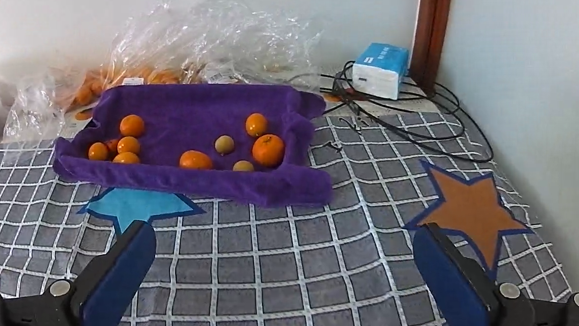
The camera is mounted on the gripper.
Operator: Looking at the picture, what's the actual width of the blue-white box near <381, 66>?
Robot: About 9.3 cm, judging by the image.
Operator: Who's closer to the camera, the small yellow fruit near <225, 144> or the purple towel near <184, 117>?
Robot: The nearer one is the small yellow fruit.
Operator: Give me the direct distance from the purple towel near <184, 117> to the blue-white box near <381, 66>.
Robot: That's roughly 35.2 cm.
